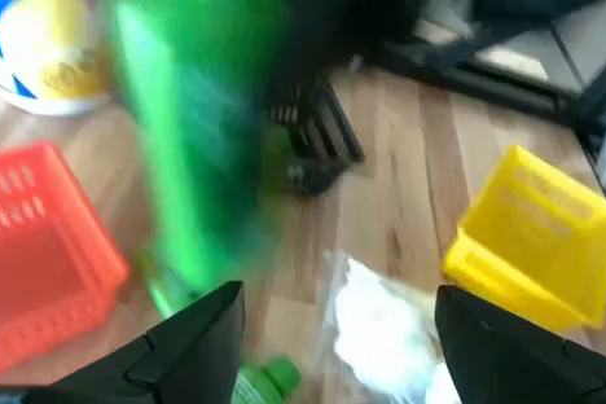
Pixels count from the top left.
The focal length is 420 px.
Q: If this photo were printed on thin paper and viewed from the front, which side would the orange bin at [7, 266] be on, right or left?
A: left
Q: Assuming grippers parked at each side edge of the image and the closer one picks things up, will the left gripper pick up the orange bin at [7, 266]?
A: yes
